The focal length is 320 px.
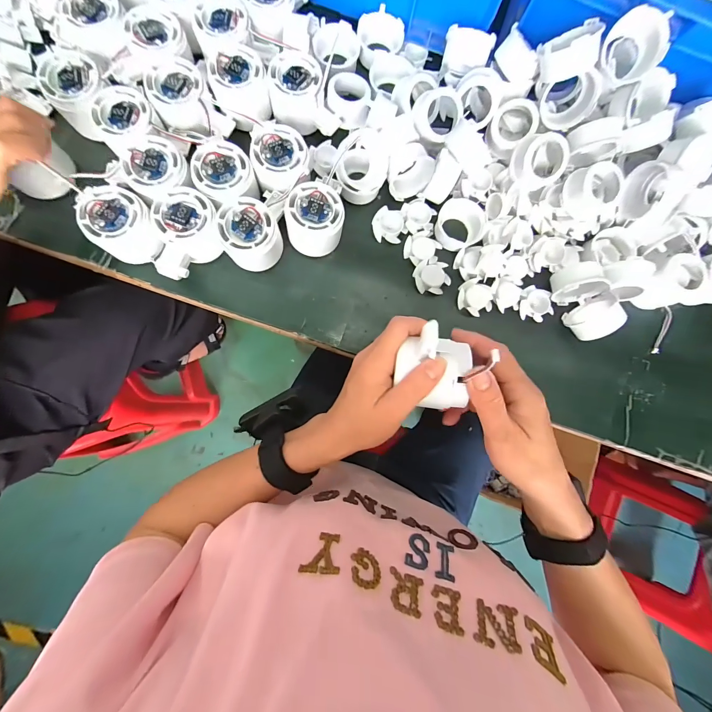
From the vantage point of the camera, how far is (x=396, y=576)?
0.21 meters

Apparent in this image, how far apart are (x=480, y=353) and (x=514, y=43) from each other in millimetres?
347

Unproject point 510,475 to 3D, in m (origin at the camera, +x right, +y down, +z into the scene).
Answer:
(0.116, 0.090, 0.240)

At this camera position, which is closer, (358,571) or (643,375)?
(358,571)

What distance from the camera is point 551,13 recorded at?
1.042ft

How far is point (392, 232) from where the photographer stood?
366 mm

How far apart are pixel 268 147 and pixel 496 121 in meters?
0.25

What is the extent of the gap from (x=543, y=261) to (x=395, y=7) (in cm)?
33.4

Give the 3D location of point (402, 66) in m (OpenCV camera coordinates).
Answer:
(0.054, -0.335, 0.370)

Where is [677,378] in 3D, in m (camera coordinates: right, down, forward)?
(0.441, 0.030, 0.439)

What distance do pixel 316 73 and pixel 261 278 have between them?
0.22m

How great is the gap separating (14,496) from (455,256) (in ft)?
4.98

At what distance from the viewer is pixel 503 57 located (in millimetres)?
351

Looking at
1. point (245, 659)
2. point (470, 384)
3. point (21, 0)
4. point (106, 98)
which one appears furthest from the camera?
point (21, 0)

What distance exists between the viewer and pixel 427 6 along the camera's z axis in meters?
0.36

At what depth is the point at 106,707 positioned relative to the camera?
0.14 m

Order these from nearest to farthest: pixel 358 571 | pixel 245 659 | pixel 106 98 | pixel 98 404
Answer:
pixel 245 659 → pixel 358 571 → pixel 106 98 → pixel 98 404

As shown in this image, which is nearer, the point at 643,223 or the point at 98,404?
the point at 643,223

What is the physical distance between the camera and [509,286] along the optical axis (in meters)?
0.36

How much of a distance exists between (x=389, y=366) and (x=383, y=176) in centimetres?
22.8

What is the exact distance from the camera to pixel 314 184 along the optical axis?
32.1 centimetres

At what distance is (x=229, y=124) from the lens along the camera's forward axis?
34.7 centimetres

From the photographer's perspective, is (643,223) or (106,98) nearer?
(106,98)
